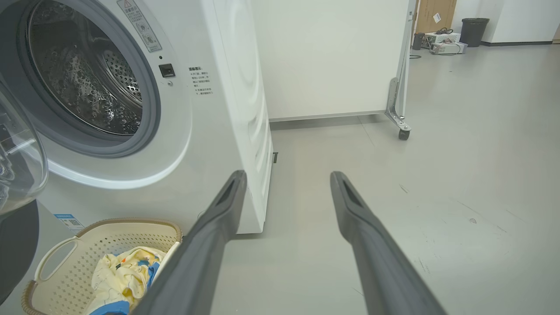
Query: Before I do anything, I need to know how wide the dark bin at (470, 31) is.
Result: 0.8 feet
Query: Tell me the distance from the viewpoint to the basket at (109, 236).
Result: 1.8 feet
Query: How far from the basket at (109, 236) is the dark bin at (470, 31)?
Result: 11.7 feet
